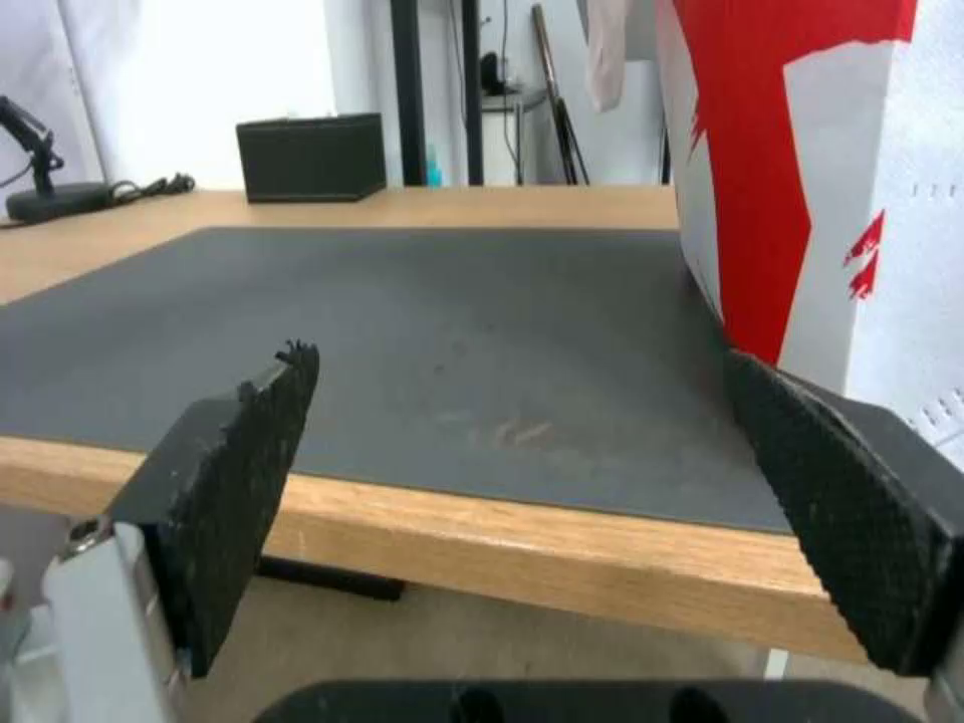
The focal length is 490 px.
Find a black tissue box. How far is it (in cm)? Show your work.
Location: (316, 159)
Opposite edges: (242, 165), (384, 155)
Apparent span = √((384 − 242)² + (165 − 155)²) = 142 px
Physical span ≈ 22.7 cm
Distance from the camera = focal length × physical span ÷ apparent span = 490 × 22.7 ÷ 142 = 78.3 cm
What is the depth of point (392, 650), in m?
1.13
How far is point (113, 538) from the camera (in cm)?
6.6
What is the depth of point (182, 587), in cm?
7.2
